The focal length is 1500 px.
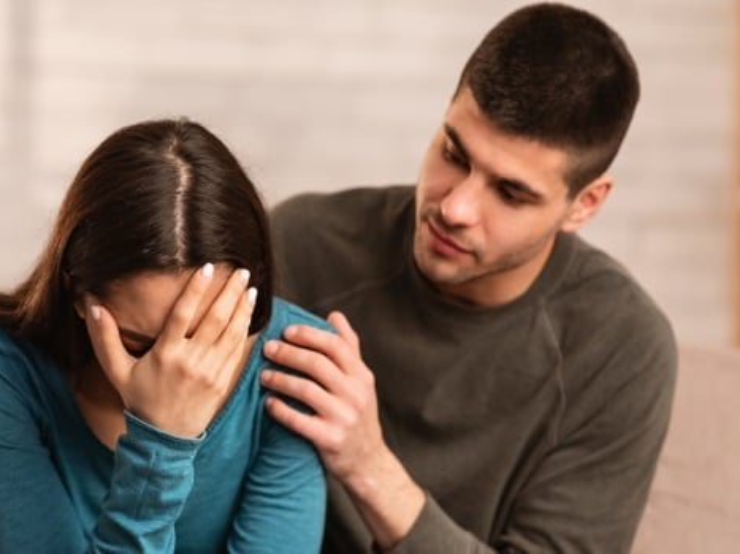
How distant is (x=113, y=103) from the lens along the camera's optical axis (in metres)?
3.40

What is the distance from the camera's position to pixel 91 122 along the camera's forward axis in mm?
3395

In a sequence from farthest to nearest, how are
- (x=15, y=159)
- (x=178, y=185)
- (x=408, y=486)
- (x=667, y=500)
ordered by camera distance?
1. (x=15, y=159)
2. (x=667, y=500)
3. (x=408, y=486)
4. (x=178, y=185)

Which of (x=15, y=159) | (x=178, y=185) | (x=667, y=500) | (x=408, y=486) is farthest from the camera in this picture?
(x=15, y=159)

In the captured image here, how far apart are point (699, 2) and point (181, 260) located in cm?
270

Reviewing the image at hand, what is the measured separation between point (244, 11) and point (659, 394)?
6.58ft

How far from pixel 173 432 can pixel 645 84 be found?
2618 millimetres

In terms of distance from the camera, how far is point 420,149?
3549 mm

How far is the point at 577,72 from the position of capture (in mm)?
1657

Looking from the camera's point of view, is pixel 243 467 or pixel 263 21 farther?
pixel 263 21

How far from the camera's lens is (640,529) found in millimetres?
1839

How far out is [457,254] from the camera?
1.63 meters

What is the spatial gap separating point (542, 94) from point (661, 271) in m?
2.13

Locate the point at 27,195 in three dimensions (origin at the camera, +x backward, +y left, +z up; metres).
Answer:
(-3.37, 0.78, 0.19)

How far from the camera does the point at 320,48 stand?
3.50 m

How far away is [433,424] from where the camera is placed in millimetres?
1727

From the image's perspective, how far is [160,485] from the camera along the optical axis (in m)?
1.26

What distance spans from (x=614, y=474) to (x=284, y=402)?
1.54 feet

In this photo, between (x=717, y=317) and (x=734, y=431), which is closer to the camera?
(x=734, y=431)

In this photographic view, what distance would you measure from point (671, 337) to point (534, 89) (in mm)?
341

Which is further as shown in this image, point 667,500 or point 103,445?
point 667,500

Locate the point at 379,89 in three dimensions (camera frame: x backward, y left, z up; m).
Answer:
(-3.54, -0.02, 0.44)

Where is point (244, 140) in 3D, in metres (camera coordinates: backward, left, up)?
(-3.47, 0.29, 0.32)
